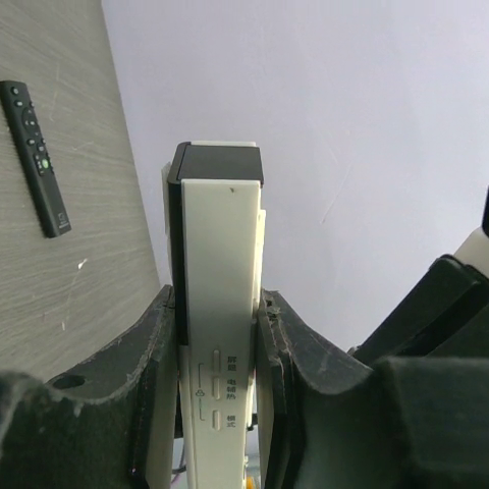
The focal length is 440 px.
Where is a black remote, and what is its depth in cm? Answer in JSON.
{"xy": [17, 104], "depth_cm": 40.7}
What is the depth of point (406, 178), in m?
0.774
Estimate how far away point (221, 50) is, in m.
0.787
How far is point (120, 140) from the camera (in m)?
0.729
